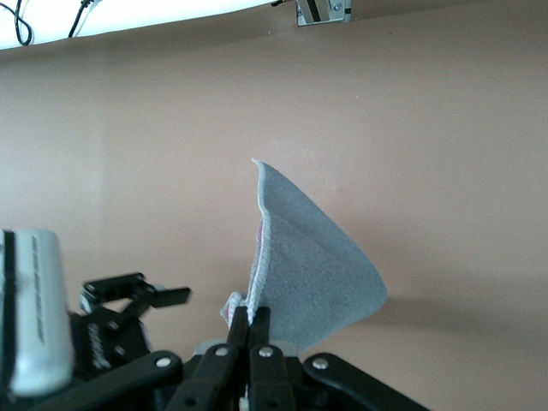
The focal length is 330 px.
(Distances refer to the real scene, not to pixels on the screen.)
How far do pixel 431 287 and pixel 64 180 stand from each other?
0.710 meters

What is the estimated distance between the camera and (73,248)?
2.191 feet

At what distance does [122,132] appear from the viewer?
2.079ft

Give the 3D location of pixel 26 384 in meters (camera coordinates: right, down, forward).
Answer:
(-0.147, 0.104, 0.193)

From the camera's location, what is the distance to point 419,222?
1.556 ft

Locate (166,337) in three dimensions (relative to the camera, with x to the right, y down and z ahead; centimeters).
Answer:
(-19.9, 23.8, 59.8)

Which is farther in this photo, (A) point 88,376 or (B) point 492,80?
(B) point 492,80

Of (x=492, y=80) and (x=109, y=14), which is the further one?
(x=109, y=14)

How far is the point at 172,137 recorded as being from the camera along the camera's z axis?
0.600m

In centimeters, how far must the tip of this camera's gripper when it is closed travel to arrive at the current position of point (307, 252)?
4.8

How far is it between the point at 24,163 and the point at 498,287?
91.1cm

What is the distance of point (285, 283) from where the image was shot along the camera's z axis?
0.167 m

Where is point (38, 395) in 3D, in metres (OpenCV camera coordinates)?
(-0.140, 0.112, 0.195)

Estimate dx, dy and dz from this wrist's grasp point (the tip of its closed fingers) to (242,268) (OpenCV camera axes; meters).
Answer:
(-0.045, 0.043, 0.392)

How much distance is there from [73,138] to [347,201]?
1.849 feet

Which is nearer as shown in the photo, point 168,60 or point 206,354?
point 206,354

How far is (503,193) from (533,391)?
0.261 meters

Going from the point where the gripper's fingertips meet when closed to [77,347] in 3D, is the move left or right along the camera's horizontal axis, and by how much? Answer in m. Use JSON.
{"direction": "left", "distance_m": 0.139}

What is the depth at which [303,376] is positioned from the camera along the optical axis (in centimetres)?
10.9

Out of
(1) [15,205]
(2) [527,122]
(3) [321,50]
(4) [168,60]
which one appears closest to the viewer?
(2) [527,122]

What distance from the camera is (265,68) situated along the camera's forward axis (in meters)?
0.547

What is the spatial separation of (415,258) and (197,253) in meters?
0.356

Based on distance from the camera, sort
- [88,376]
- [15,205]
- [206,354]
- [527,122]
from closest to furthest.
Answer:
1. [206,354]
2. [88,376]
3. [527,122]
4. [15,205]

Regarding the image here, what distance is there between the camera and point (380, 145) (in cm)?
49.2

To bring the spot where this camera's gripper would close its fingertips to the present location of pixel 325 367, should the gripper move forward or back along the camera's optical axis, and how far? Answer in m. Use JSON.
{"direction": "back", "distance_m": 0.058}

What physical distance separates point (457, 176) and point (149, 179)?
513mm

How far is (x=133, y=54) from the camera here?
2.061 ft
